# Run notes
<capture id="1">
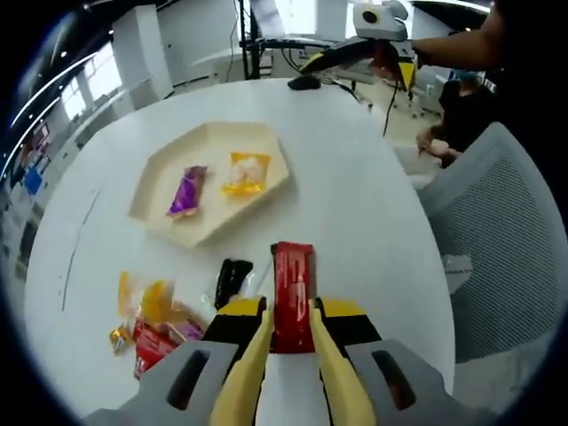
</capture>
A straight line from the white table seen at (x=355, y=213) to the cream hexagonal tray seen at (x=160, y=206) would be 24.0 cm long.
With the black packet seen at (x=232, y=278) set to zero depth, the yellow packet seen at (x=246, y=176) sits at 4.9 cm.
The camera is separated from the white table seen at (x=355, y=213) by 19.9 cm.
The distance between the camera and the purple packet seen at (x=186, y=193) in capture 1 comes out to 18.7 cm.
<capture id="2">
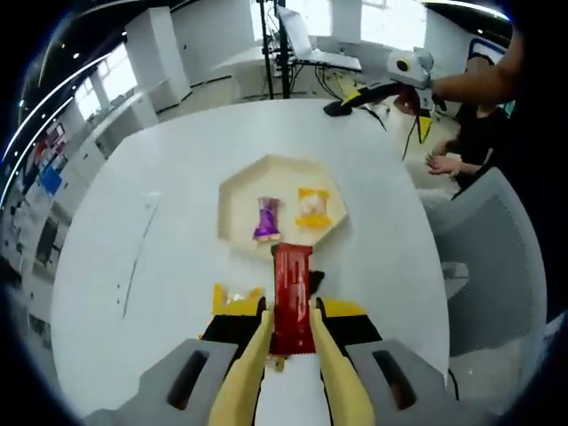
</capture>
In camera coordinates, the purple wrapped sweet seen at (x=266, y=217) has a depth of 28.2 cm.
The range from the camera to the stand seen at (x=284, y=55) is 59.5 cm.
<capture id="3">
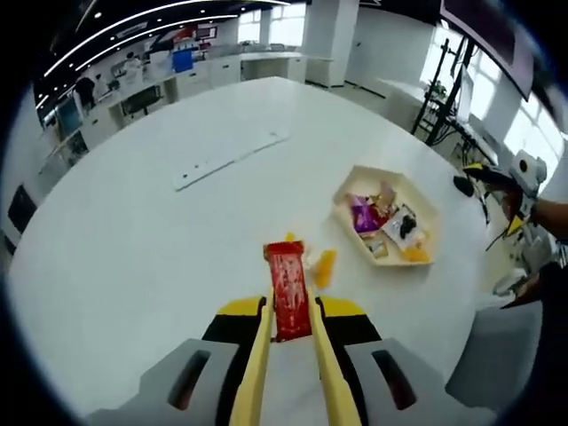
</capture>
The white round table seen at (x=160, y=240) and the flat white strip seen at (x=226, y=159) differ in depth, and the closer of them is the white round table.
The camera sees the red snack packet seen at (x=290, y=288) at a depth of 13.3 cm.
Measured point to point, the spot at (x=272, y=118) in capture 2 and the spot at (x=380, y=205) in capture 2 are 40.1 cm apart.
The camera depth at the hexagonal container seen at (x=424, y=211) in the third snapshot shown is 29.8 cm.
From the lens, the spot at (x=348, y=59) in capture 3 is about 300.2 cm away.
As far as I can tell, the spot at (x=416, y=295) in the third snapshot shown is 21.8 cm from the camera.
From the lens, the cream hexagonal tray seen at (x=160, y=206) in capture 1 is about 20.0 cm away.
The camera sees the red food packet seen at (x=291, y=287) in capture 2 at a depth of 13.6 cm.
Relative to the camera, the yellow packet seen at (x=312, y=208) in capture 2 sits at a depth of 29.3 cm.
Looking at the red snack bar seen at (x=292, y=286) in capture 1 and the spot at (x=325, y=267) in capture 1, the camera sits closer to the red snack bar seen at (x=292, y=286) in capture 1.
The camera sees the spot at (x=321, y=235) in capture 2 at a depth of 25.3 cm.
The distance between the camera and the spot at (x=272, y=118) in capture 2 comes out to 50.8 cm.
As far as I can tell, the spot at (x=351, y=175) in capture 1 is 23.2 cm from the camera.
